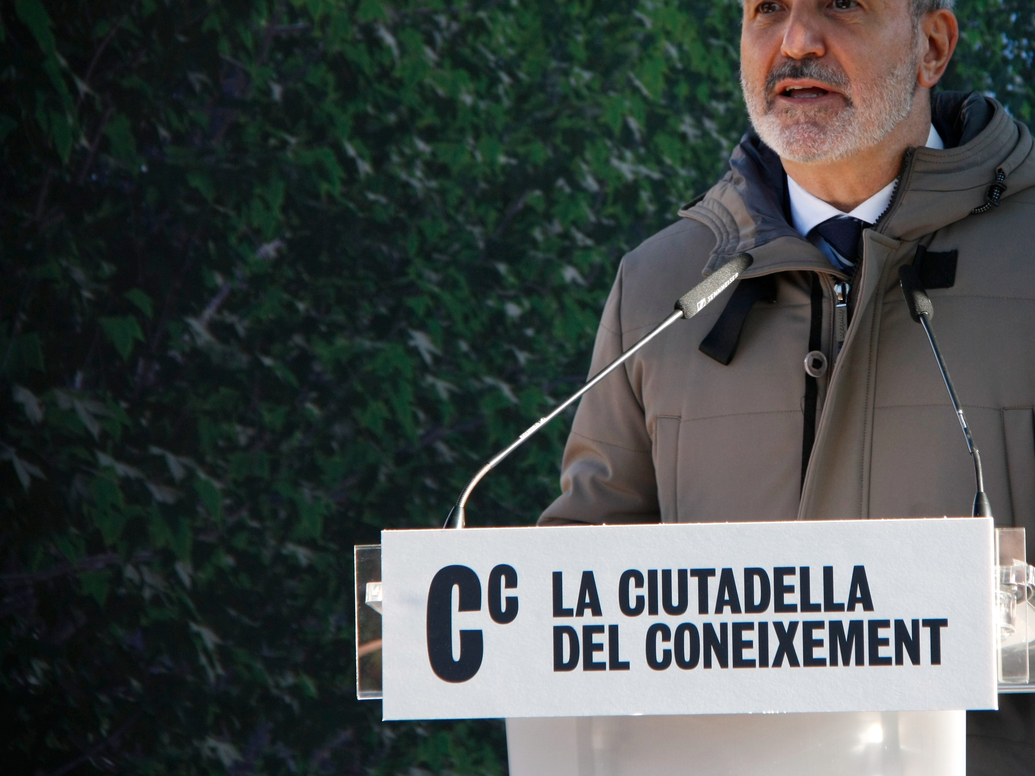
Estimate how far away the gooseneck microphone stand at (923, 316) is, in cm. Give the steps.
Edge pixels: (923, 246), (973, 514)
Physical size: about 20.5 cm
Apparent size = sqrt((973 - 923)^2 + (514 - 246)^2) = 273 px
Focal length: about 6880 px
Depth = focal length * physical size / apparent size = 6880 * 20.5 / 273 = 516.6 cm
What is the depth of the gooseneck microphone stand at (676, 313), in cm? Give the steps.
Edge pixels: (445, 523), (743, 253)
Physical size: about 30.1 cm
Apparent size = sqrt((743 - 445)^2 + (523 - 253)^2) = 402 px
Depth = focal length * physical size / apparent size = 6880 * 30.1 / 402 = 515.1 cm
